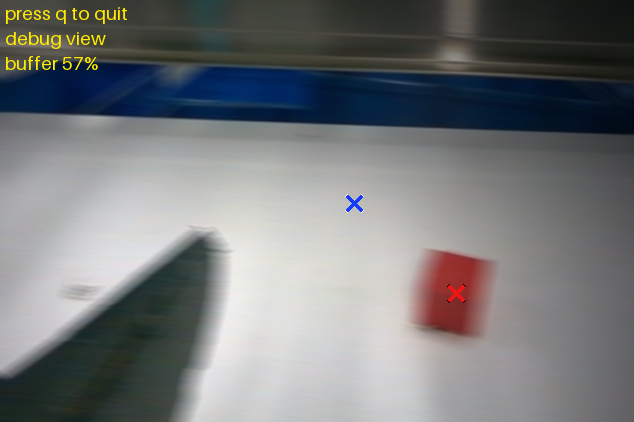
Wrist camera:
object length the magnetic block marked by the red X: 1.9 inches
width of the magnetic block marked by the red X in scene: 1.3 inches
